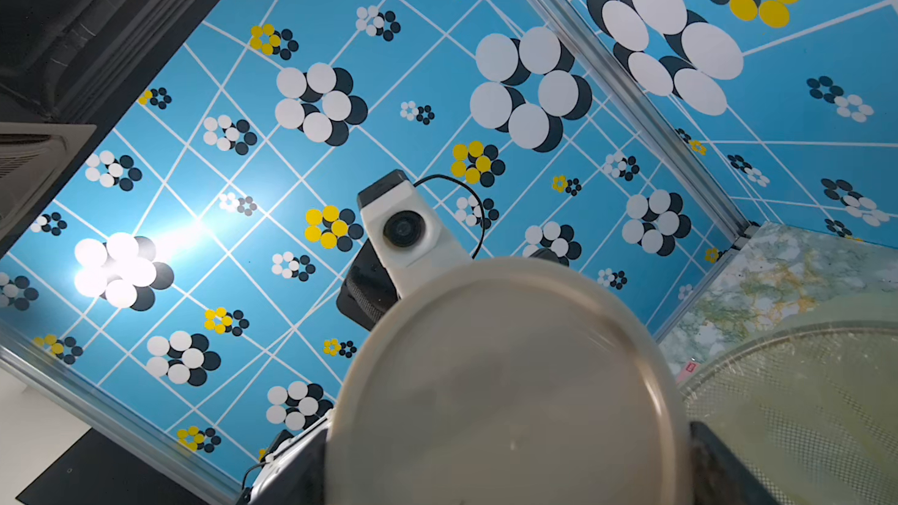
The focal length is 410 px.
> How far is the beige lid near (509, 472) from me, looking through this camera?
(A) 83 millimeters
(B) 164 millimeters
A
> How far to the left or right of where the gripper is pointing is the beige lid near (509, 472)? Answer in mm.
Right: 3 millimeters.
